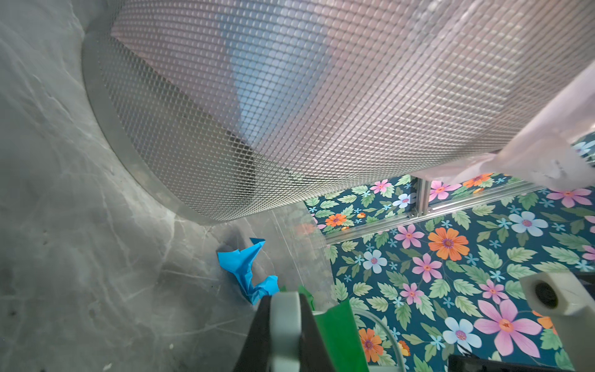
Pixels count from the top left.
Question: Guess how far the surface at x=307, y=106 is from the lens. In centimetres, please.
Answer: The surface at x=307, y=106 sits about 12.6 cm away.

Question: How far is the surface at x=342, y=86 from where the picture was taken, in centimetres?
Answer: Looks like 11.4 cm.

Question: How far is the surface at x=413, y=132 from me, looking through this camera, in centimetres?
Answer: I'd say 12.5 cm.

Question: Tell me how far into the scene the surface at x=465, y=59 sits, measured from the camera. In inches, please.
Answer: The depth is 3.8 in.

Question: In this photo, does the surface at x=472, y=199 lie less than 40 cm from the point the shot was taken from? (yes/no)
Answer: No.

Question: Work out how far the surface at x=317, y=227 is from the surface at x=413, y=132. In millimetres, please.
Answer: Estimated: 697 mm.

